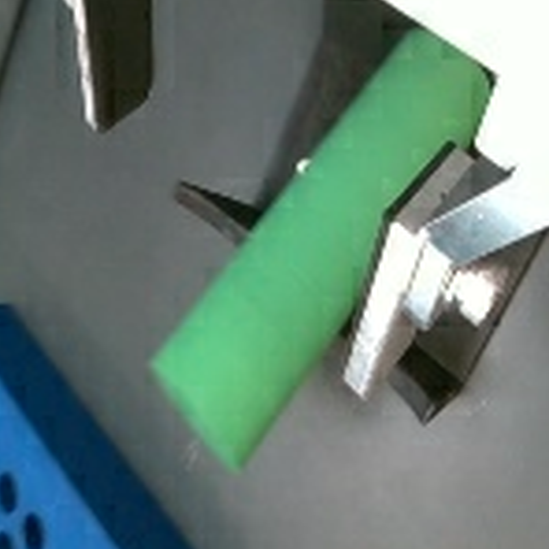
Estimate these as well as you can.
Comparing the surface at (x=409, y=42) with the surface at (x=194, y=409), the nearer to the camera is the surface at (x=194, y=409).
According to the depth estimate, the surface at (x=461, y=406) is 10.5in from the camera.
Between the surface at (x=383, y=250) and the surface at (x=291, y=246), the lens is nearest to the surface at (x=383, y=250).
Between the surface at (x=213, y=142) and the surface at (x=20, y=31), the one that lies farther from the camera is the surface at (x=20, y=31).
